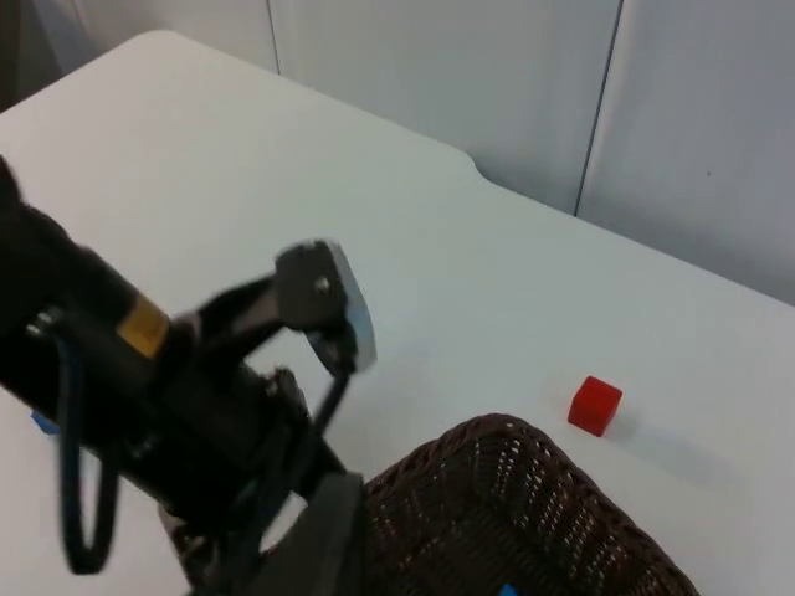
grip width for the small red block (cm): 3.1
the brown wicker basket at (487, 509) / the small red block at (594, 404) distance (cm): 11.5
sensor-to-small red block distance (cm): 57.1
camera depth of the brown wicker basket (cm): 53.8
